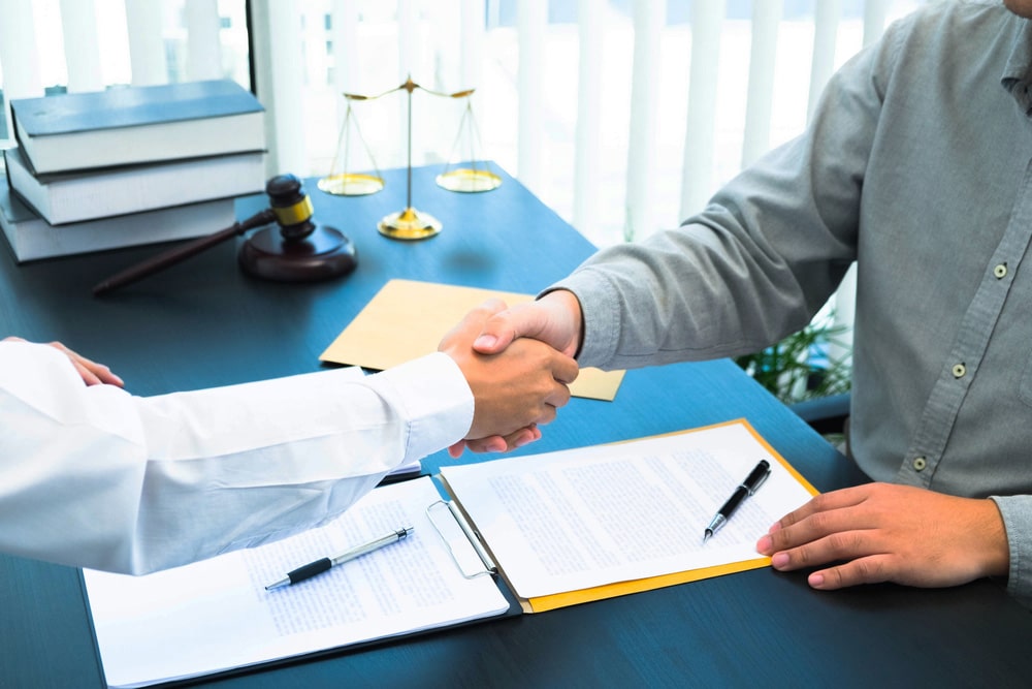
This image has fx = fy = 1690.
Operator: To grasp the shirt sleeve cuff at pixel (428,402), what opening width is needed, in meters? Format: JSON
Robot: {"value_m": 0.078}
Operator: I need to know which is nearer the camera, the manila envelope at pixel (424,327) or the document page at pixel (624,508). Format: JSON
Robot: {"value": "document page"}
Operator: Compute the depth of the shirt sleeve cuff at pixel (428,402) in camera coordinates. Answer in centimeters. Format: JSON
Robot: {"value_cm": 141.6}
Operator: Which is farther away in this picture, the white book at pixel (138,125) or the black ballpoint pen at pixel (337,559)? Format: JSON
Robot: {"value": "white book"}
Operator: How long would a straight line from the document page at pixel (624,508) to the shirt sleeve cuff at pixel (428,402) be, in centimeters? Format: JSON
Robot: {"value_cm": 19.0}
